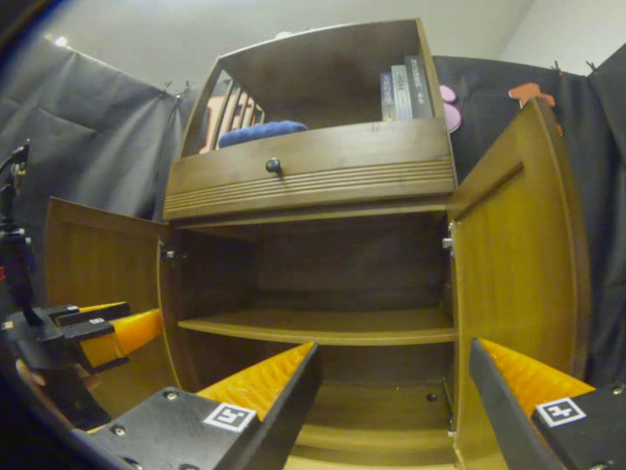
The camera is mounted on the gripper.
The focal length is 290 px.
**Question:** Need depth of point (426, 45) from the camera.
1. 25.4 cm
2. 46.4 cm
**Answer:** 2

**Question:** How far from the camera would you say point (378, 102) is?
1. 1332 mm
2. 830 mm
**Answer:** 2

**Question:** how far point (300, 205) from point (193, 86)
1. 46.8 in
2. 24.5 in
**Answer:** 1

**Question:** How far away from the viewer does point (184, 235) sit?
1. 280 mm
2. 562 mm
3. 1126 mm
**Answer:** 2

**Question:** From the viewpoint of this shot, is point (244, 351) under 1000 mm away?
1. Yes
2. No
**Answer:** 1

